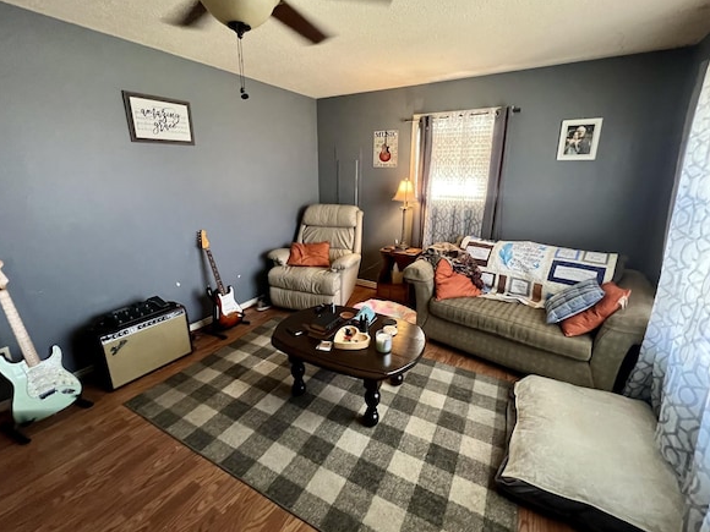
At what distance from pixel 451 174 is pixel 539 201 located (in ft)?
2.87

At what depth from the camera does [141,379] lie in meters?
2.21

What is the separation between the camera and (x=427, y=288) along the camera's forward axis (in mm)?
2537

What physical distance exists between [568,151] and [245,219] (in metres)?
3.14

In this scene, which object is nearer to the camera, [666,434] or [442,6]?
[666,434]

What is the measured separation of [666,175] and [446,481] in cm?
275

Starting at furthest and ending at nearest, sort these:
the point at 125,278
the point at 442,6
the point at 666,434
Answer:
the point at 125,278, the point at 442,6, the point at 666,434

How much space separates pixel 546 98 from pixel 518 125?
0.94 feet

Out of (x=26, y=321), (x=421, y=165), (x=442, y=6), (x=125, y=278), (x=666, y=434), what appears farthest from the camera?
(x=421, y=165)

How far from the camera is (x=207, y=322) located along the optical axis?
9.81ft

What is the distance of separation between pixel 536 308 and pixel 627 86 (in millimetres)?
1893

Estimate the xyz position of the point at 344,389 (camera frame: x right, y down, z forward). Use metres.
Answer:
(-0.07, 0.84, 2.10)

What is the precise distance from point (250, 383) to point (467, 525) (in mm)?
1507

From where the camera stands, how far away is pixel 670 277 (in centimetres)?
156

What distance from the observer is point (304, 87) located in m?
3.36

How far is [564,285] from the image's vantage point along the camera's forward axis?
236cm

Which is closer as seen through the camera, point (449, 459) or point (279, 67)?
point (449, 459)

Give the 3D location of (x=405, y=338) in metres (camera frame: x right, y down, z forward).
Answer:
(0.31, 0.45, 1.89)

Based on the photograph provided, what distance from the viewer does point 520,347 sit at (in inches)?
85.8

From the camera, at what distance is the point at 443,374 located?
2262mm

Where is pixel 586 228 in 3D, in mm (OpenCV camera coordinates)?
(2058, -340, 2668)

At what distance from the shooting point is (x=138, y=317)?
2.23m

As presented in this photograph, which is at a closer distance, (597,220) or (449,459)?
(449,459)
